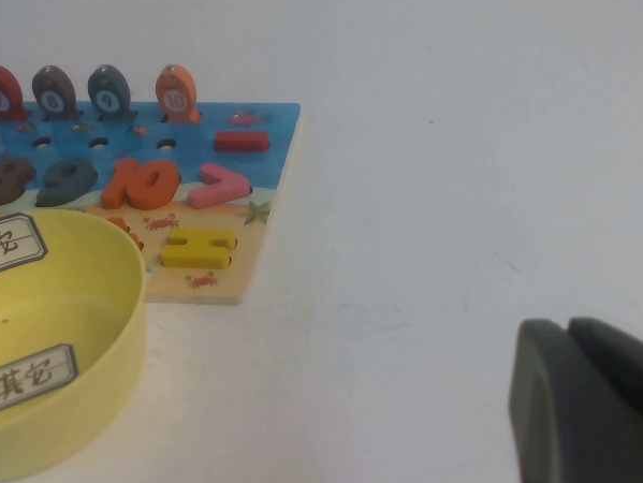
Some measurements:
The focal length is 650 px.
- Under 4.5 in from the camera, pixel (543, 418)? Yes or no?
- yes
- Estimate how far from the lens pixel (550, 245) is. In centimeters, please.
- approx. 32.3 cm
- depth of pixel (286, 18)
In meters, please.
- approx. 0.569 m
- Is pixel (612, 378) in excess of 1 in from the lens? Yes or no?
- yes
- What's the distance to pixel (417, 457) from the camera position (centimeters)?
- approx. 24.2 cm
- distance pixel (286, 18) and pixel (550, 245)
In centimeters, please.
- approx. 34.6 cm
